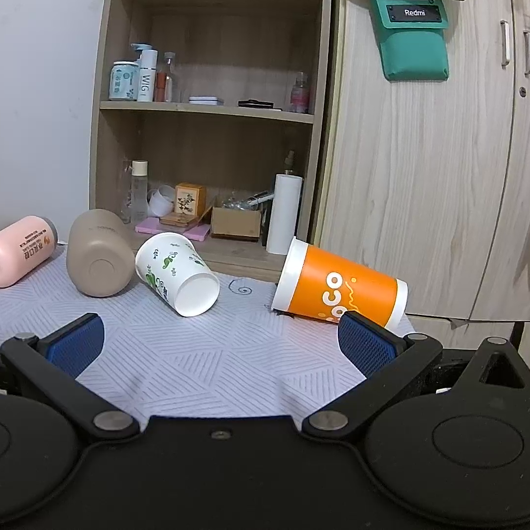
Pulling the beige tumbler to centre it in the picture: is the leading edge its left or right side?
Right.
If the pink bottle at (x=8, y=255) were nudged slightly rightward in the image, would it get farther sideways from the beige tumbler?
No.
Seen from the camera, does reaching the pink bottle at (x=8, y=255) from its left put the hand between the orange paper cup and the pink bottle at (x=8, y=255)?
No.
